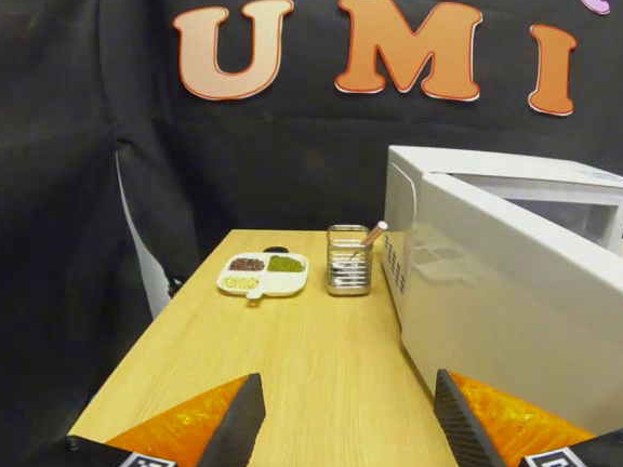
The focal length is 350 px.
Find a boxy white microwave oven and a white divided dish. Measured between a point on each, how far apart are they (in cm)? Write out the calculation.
Boxy white microwave oven: at (531, 245), depth ≈ 20.5 cm
White divided dish: at (277, 283), depth ≈ 59.2 cm
Difference in the image plane ≈ 25.3 cm
Depth difference = 59.2 − 20.5 = 38.7 cm
Total distance = √(difference in the image plane² + depth difference²) = √(25.3² + 38.7²) = 46.2 cm
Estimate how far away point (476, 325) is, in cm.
27.3
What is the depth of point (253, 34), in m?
0.726
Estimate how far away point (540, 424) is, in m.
0.089
